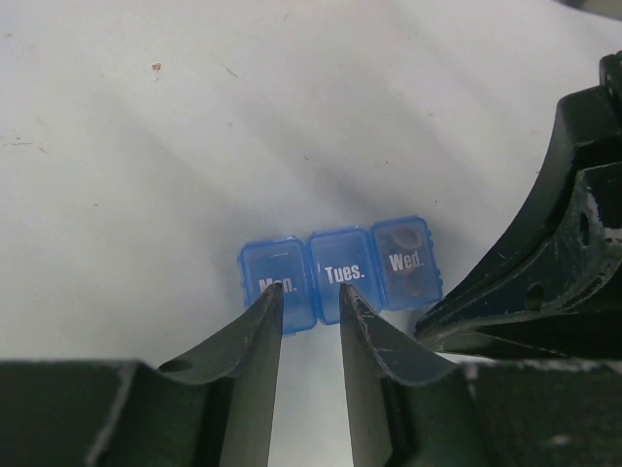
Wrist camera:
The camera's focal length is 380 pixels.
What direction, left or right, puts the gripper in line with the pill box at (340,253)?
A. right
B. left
A
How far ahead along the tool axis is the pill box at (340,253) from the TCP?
16 mm
